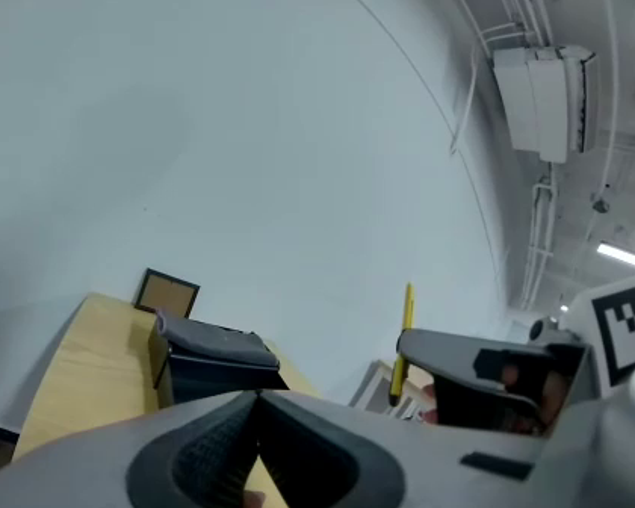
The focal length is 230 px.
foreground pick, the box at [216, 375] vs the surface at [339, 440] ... the surface at [339, 440]
